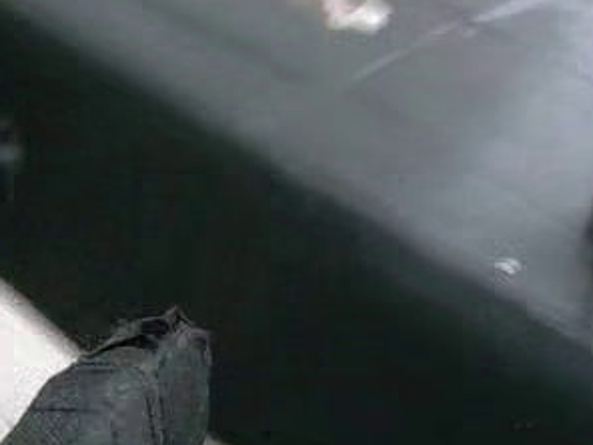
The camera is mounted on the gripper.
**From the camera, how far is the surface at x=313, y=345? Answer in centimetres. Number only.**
27.6

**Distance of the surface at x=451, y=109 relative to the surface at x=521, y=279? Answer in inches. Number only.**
4.9

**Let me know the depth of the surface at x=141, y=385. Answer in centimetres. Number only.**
8.4

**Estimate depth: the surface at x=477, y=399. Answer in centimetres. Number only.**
25.7

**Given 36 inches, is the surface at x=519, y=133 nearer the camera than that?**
Yes

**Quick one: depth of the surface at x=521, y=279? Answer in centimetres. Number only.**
26.5

